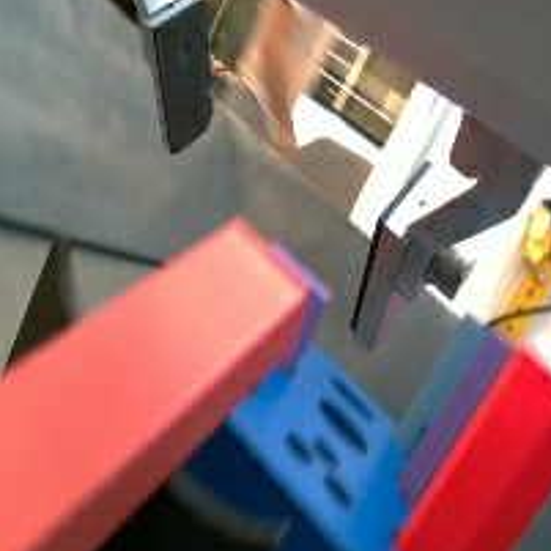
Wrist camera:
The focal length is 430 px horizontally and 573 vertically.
In this photo, of the surface at (396, 516) and the surface at (333, 527), the more distant one is the surface at (396, 516).
Comparing how far the surface at (28, 154) and the surface at (508, 346) are from the camera, the farther is the surface at (28, 154).
Of the two, the surface at (508, 280) and the surface at (280, 461), the farther is the surface at (508, 280).
The surface at (341, 338) has a depth from the camera of fifty-five centimetres.
